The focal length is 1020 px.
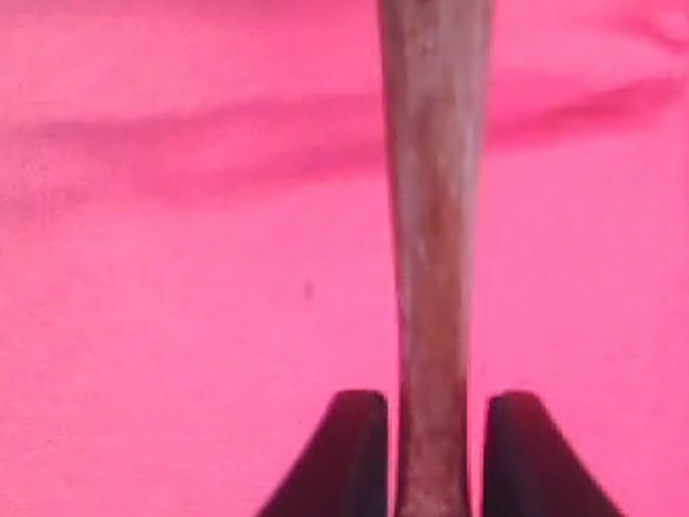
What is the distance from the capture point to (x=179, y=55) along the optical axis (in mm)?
193

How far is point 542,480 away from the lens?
3.72 inches

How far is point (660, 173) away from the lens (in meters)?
0.219

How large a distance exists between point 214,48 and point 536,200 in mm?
74

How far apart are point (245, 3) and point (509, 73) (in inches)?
2.17

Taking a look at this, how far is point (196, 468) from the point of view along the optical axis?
21.1 cm

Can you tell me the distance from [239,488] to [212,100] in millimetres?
79

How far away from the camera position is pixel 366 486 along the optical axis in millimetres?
95

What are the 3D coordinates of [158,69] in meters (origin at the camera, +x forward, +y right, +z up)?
(0.193, -0.035, 0.035)

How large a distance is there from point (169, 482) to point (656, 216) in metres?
0.116

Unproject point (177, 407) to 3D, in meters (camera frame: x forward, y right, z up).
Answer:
(0.208, -0.032, -0.029)

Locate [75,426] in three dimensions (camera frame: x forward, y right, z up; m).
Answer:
(0.204, -0.051, -0.032)

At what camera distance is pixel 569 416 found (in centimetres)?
22.7

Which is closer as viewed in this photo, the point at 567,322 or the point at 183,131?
the point at 183,131

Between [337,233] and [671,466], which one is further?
[671,466]

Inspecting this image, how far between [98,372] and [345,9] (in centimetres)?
8.4

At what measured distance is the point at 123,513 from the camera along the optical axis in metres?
0.210

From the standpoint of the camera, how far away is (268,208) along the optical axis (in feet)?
0.665

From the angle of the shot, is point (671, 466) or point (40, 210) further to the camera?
point (671, 466)

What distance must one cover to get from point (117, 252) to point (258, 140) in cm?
3.4

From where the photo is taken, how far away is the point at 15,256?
195mm
